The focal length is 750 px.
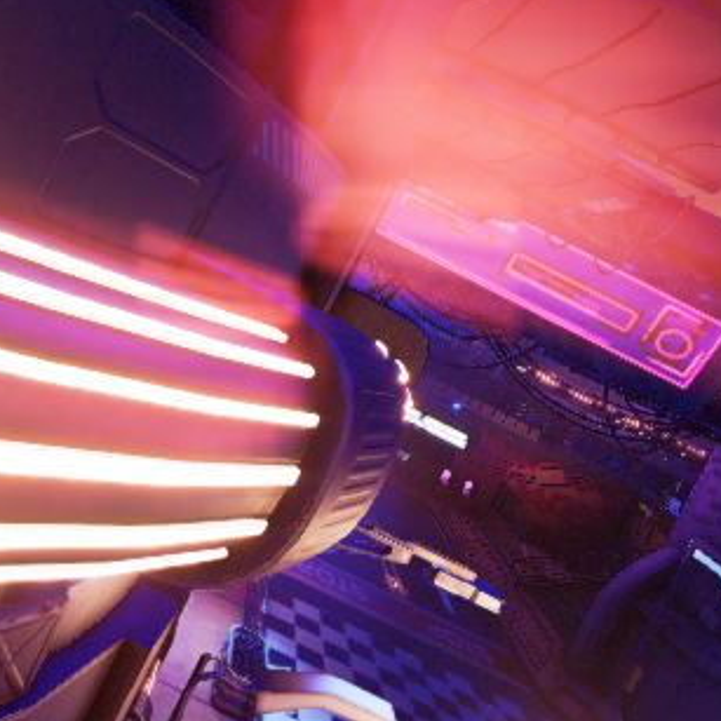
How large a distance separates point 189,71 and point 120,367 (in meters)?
0.98

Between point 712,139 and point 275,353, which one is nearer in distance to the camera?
point 275,353

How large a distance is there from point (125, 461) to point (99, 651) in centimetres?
229

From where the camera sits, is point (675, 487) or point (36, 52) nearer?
point (36, 52)

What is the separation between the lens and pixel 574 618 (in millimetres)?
37334

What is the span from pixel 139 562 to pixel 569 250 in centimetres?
2467

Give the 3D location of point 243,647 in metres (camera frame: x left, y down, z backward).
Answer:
(2.86, 6.60, -18.46)

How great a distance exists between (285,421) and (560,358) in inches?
1053

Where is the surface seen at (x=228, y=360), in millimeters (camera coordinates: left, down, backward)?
(311, -9, -1738)

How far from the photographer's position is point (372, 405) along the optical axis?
2.22m

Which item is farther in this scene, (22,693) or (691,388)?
(691,388)

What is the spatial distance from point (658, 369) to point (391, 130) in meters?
24.9

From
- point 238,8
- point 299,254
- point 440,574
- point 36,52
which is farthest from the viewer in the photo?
point 440,574

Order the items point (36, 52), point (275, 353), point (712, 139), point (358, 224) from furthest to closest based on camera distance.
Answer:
point (712, 139) > point (358, 224) > point (275, 353) > point (36, 52)

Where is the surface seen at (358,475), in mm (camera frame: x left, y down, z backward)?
(17, 319, -2244)

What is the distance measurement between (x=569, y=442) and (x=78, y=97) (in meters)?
51.8

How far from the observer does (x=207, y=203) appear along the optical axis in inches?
91.4

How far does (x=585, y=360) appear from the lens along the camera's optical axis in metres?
26.6

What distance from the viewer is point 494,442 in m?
50.5

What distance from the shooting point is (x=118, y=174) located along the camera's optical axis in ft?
6.37

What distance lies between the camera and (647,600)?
31.1 meters

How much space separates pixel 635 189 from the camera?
10.2 m

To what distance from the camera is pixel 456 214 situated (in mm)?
24597
